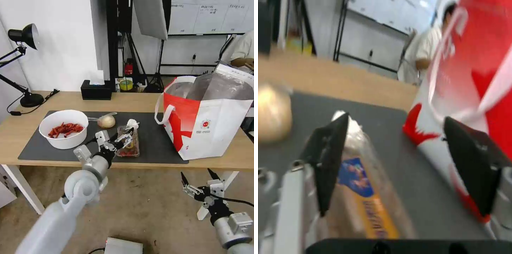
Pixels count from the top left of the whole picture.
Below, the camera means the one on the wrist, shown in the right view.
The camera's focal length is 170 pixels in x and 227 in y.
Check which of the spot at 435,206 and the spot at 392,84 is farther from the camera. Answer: The spot at 392,84 is the farther one.
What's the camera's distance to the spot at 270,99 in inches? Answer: Maybe 9.7 in.
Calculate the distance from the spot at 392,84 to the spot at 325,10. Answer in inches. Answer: Around 98.8 in, point to point.
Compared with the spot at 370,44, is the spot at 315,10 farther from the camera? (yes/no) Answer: no
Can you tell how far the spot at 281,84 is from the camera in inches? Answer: The spot at 281,84 sits about 15.8 in away.
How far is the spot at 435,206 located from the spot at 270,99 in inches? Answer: Close to 11.6 in.
